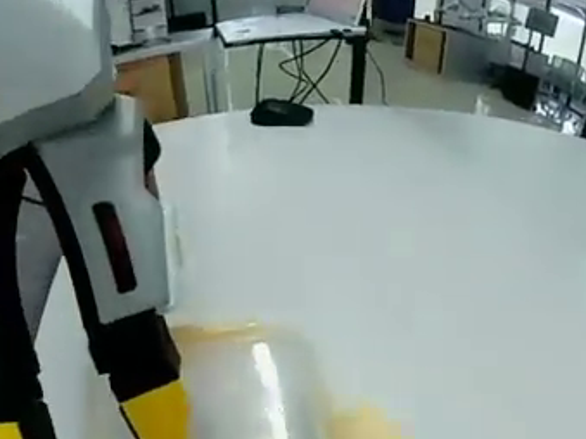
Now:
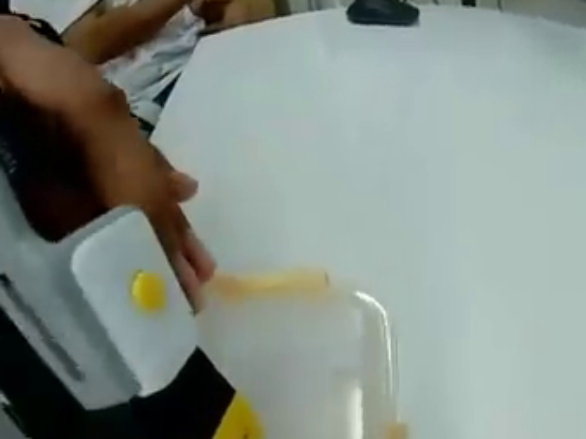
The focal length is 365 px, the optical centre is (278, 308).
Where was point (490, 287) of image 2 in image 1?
[391, 330]
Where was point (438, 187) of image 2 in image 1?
[337, 258]
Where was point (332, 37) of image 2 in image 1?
[239, 136]
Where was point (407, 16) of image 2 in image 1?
[303, 116]
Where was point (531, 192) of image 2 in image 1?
[417, 253]
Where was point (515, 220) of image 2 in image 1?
[405, 276]
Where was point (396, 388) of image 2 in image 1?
[326, 418]
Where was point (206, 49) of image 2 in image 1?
hidden
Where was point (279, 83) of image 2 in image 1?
[194, 177]
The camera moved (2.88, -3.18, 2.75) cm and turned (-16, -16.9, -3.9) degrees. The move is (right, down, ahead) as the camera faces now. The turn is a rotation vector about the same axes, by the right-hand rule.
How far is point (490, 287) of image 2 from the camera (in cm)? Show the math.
Same point in image 1: (391, 330)
Lens distortion: too large to triangulate
Estimated depth ~ 19.7 cm
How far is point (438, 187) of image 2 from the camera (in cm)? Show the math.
Same point in image 1: (337, 258)
Lens distortion: too large to triangulate
Estimated depth ~ 23.5 cm
